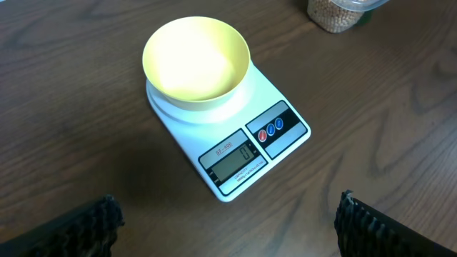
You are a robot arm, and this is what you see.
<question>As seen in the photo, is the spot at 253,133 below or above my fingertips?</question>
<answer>above</answer>
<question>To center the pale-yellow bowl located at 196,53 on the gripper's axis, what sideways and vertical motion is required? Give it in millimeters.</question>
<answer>left by 45, then up by 26</answer>
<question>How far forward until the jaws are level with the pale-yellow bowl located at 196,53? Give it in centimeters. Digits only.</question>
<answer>24.7</answer>
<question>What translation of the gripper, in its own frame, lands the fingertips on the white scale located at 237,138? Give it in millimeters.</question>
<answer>right by 9, then down by 65, then forward by 183</answer>
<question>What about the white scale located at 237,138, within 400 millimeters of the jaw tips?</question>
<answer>yes</answer>
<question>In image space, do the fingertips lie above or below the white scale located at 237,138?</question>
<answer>below</answer>
